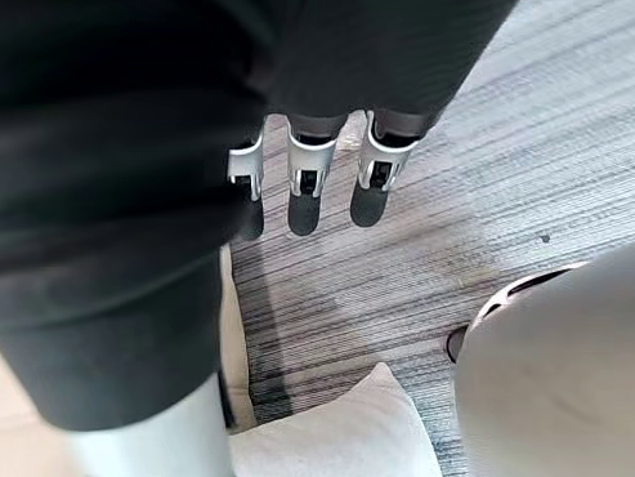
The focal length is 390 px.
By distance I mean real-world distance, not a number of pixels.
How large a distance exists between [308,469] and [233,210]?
0.36m

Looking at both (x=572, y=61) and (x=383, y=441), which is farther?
(x=572, y=61)

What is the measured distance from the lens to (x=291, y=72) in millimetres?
77

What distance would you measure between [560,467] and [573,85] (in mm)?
593

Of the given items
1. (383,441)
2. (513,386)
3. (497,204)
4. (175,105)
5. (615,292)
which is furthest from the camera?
(497,204)

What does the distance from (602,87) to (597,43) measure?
0.06 meters

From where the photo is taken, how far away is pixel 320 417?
42.8 cm

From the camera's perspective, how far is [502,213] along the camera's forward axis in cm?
55.6

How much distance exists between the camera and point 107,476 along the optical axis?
0.06m

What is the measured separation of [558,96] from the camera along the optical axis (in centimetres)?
57.1

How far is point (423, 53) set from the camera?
0.260 ft

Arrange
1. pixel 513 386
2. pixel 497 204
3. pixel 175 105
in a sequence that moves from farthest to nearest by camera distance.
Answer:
pixel 497 204 → pixel 513 386 → pixel 175 105

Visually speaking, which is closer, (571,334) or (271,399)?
(571,334)

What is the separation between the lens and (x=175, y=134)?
0.162ft

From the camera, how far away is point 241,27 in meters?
0.05

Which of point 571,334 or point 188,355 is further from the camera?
point 571,334

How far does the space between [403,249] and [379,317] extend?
106mm

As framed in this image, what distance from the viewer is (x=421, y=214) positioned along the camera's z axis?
0.59 metres

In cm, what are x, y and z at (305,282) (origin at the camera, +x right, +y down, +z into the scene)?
(-1.9, 7.3, 62.7)

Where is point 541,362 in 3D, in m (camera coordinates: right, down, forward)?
(0.067, 0.038, 0.122)

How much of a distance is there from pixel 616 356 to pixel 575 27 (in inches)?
25.13

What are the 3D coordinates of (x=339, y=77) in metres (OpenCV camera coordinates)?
(0.004, -0.032, 0.082)

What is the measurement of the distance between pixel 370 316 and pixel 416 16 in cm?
53.7
